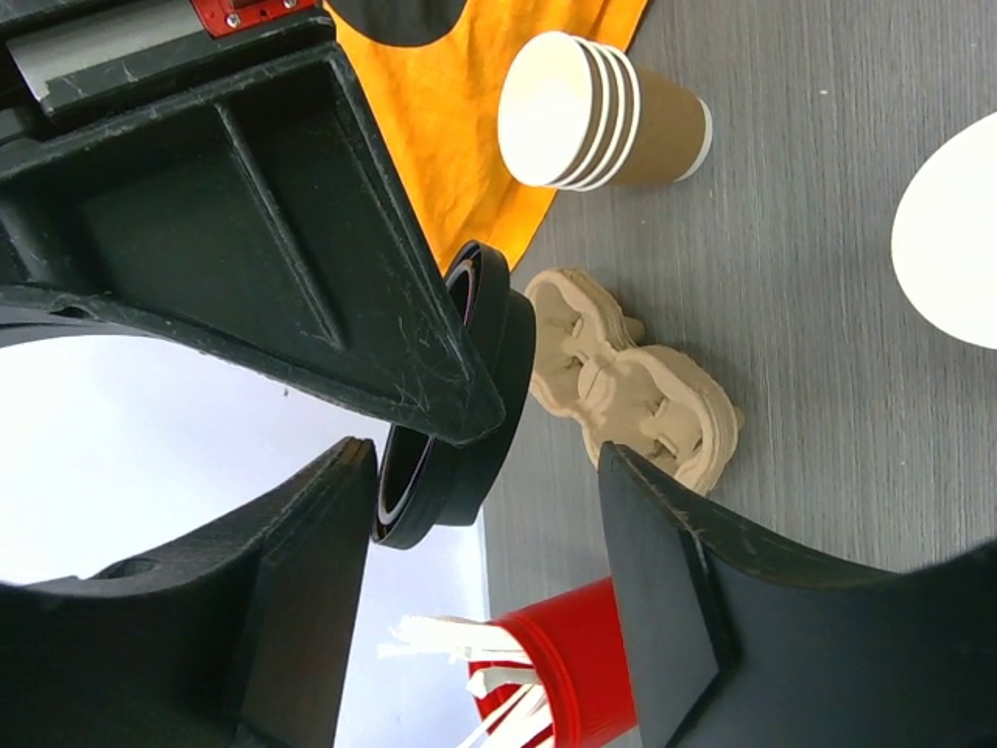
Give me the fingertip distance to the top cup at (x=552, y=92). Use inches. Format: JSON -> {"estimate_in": 11.4}
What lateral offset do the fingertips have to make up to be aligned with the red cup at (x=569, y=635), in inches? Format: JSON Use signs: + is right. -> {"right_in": 2.0}
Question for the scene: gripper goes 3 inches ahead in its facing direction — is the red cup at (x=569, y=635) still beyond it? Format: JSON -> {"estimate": false}
